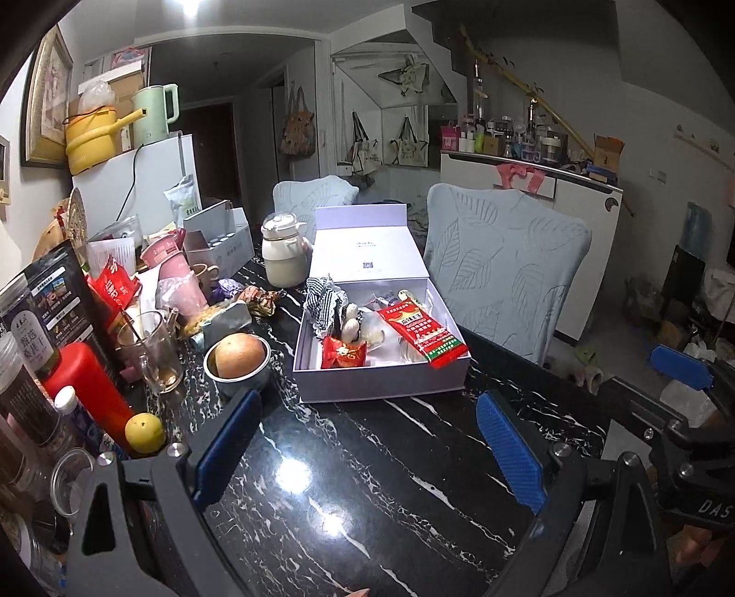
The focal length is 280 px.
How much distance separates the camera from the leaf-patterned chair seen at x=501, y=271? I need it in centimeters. 63.1 centimeters
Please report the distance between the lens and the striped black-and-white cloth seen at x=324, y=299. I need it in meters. 0.424 meters
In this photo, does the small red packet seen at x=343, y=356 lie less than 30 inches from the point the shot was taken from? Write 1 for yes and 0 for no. 1
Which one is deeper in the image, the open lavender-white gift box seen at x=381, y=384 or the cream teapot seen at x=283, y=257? the cream teapot
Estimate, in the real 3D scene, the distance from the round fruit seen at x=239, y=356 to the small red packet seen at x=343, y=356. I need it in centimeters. 14.0 centimeters
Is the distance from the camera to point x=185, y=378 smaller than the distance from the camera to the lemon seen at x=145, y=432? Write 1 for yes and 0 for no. 0
